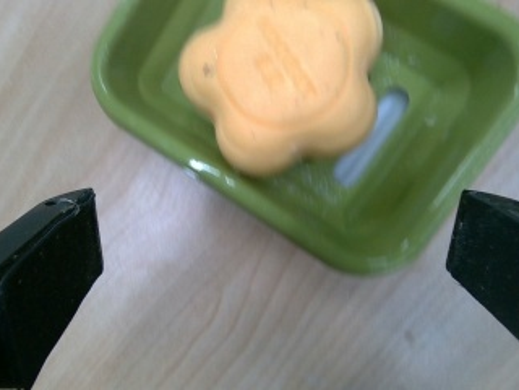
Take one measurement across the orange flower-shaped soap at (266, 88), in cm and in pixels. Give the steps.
Physical size ≈ 5.6 cm
Endpoints: (182, 88), (370, 88)
Apparent size = 370 - 182 = 188 px
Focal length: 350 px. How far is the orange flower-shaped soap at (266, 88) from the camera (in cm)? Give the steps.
Distance = focal length × physical size / apparent size = 350 × 5.6 / 188 = 10.4 cm
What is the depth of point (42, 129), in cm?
16.1
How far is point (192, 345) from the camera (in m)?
0.158
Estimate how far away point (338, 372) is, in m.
0.150
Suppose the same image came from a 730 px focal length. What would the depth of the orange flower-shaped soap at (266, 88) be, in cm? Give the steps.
Distance = focal length × physical size / apparent size = 730 × 5.6 / 188 = 21.7 cm
